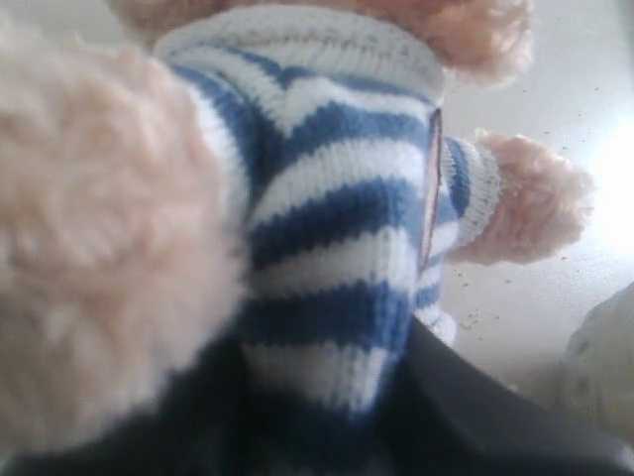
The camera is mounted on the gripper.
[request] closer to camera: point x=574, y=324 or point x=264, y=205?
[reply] point x=264, y=205
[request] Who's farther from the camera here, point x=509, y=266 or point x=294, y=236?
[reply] point x=509, y=266
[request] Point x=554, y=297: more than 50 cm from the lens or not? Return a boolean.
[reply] False
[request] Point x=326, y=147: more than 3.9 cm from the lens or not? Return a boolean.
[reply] True
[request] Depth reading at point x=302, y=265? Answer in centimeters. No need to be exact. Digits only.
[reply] 8
